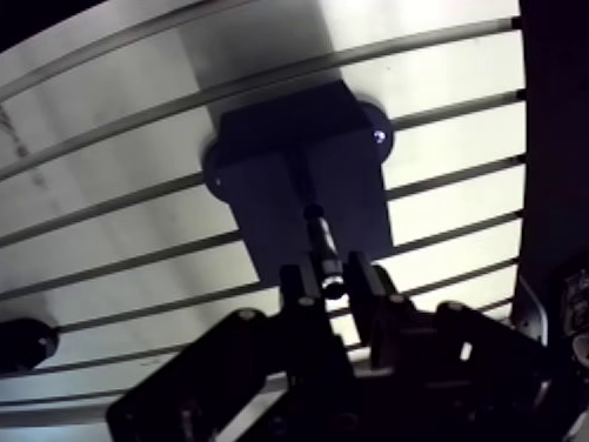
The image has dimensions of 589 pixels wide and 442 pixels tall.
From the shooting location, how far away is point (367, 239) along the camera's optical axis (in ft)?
0.76

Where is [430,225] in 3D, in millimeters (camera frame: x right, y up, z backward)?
(100, -3, -321)

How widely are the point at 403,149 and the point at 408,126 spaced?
0.02 m

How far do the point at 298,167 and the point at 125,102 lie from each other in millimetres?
117

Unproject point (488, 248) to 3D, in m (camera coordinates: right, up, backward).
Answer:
(0.158, -0.022, -0.343)

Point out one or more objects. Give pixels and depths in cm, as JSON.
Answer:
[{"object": "slotted tabletop", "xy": [96, 176], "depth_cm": 27.0}, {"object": "dark block", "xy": [273, 153], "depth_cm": 20.1}]

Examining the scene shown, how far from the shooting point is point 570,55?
48.33 inches

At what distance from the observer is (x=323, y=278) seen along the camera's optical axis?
17.0 centimetres

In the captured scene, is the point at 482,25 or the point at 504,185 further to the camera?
the point at 504,185

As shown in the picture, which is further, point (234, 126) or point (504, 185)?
point (504, 185)

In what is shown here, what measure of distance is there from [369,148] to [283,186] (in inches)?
1.71

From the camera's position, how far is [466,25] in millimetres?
245

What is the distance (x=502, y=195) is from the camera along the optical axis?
0.31 meters

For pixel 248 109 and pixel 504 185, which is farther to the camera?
pixel 504 185

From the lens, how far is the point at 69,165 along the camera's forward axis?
10.33 inches

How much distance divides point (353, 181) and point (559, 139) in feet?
5.05

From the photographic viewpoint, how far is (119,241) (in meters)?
0.30

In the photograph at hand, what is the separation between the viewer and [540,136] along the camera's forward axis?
1.39 metres
